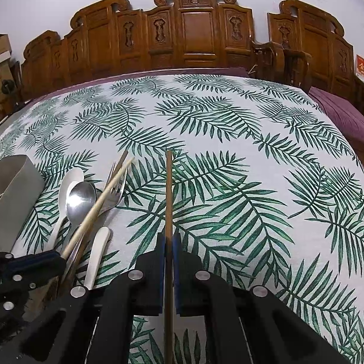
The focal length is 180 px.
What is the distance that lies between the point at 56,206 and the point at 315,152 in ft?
1.27

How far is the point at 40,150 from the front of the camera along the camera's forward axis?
0.30m

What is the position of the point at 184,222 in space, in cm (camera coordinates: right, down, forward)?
(0.3, 3.9, 17.3)

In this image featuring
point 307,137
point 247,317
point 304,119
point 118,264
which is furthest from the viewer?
point 304,119

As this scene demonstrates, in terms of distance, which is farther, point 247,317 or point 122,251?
point 122,251

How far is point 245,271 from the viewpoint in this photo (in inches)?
5.37

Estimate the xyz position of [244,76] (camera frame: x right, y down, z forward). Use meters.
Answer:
(0.350, -0.577, 0.844)

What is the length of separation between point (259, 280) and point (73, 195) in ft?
0.67

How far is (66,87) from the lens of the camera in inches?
46.38

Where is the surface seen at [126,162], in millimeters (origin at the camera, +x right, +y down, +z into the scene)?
(-74, -27, 239)

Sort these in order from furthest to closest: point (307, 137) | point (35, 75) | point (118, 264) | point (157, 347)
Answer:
point (35, 75) → point (307, 137) → point (118, 264) → point (157, 347)

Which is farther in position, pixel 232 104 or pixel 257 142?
pixel 232 104

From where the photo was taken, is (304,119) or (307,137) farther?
(304,119)

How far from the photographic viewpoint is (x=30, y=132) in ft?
1.24

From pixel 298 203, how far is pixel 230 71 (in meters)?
1.00

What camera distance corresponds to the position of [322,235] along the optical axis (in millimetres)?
148

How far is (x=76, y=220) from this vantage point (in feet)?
0.56

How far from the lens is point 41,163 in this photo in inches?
10.44

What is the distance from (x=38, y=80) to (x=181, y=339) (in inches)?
80.30

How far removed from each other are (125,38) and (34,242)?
1.34 m

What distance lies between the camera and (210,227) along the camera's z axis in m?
0.17

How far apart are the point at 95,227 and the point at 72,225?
0.03m

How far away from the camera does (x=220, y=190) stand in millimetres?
198
